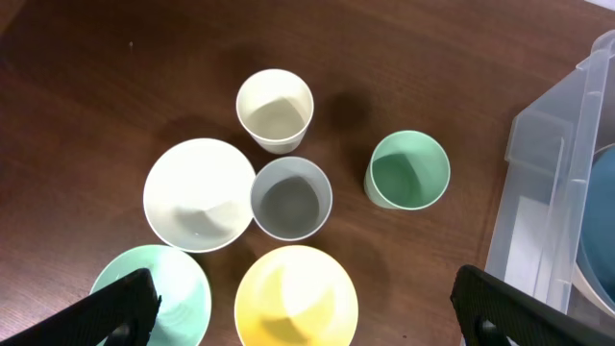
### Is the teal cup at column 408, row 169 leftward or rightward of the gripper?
Right

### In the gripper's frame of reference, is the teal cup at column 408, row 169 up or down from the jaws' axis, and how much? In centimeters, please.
8.6 centimeters down

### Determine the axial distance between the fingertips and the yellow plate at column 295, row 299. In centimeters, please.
About 18.0 centimeters

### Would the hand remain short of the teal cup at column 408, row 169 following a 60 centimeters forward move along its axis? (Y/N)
N

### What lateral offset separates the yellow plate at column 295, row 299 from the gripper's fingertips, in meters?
0.014 meters left

